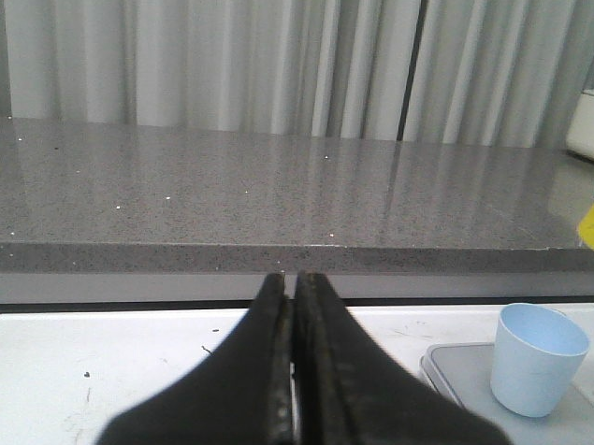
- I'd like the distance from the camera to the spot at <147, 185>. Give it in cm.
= 75.1
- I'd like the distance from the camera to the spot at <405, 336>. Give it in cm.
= 59.7
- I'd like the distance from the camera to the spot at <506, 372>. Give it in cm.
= 43.1
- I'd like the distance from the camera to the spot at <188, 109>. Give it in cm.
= 116.6
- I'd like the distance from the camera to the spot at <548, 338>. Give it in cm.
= 44.3
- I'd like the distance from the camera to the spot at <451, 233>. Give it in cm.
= 67.6
